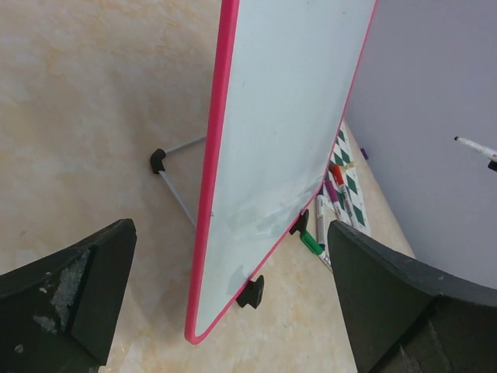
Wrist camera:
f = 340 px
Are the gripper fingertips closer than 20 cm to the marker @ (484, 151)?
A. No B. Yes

A.

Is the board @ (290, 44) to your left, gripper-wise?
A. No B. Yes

A.

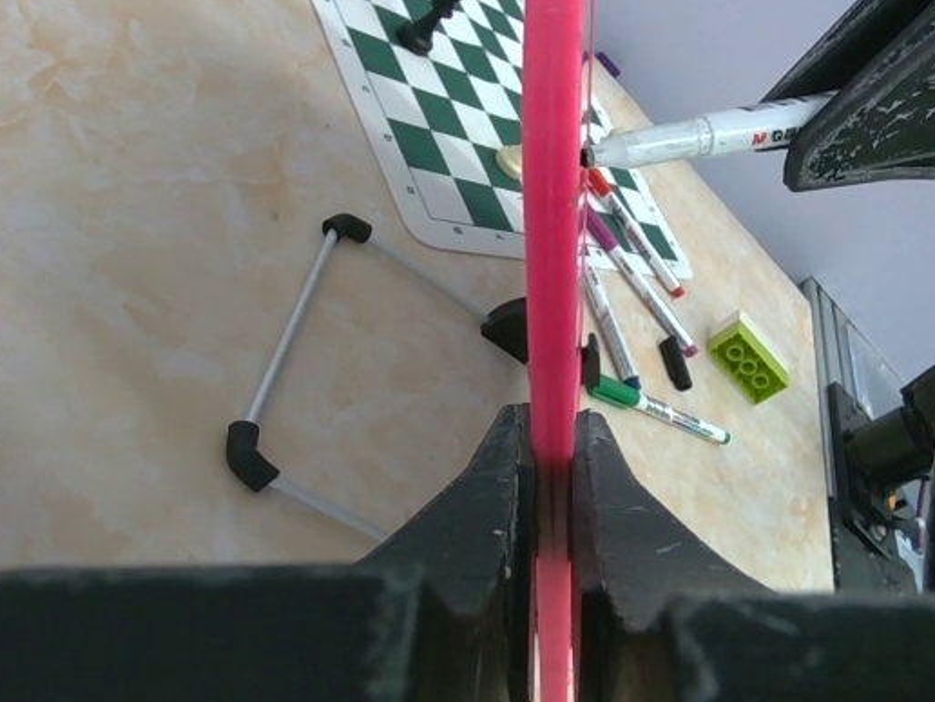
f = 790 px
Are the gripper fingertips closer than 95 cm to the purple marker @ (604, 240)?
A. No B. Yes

B.

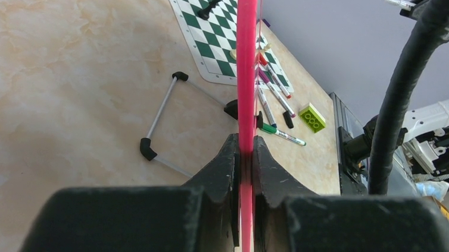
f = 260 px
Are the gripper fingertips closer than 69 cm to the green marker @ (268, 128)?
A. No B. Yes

B.

